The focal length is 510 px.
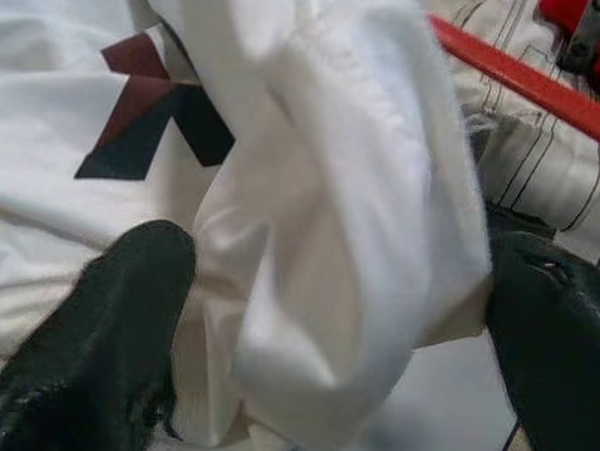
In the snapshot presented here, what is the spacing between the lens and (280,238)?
83 millimetres

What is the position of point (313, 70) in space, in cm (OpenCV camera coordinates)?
(0.2, -2.3, 7.6)

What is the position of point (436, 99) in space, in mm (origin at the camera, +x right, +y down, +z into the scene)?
(21, -19, 77)

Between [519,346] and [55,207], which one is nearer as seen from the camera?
[519,346]

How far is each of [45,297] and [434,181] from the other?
0.092m

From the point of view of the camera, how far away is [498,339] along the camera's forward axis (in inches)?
3.35

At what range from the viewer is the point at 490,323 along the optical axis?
0.288 feet

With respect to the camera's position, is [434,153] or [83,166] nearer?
[434,153]

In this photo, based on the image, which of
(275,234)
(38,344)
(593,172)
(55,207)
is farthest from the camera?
(593,172)

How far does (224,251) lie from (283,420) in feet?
0.114

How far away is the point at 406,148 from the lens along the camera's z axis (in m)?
0.072

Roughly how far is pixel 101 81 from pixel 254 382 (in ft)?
0.355

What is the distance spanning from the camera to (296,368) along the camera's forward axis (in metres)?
0.073

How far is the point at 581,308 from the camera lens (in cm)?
7.0

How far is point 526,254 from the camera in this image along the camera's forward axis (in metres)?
0.082

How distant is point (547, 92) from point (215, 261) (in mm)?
75

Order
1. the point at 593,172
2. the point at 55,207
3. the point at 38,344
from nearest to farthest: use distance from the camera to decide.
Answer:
the point at 38,344, the point at 55,207, the point at 593,172

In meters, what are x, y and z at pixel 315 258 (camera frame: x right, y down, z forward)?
(0.002, 0.005, 0.074)

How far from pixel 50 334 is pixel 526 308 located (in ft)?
0.223

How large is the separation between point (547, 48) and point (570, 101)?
35.5 centimetres

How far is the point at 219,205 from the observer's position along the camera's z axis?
104 millimetres

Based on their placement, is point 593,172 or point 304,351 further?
point 593,172

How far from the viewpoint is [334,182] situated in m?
0.070
